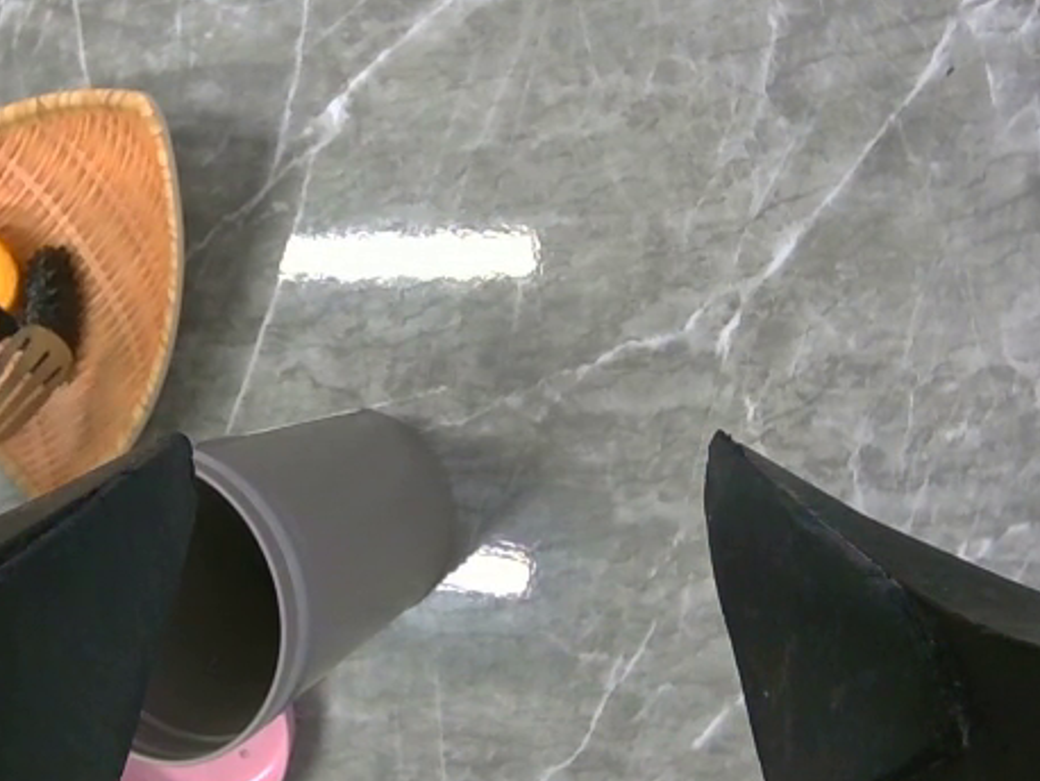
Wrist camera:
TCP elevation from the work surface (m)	0.263
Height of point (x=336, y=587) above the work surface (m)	0.127
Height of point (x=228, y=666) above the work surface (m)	0.103
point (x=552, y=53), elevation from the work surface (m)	0.000
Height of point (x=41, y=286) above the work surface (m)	0.024
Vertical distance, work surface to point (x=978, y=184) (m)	0.000
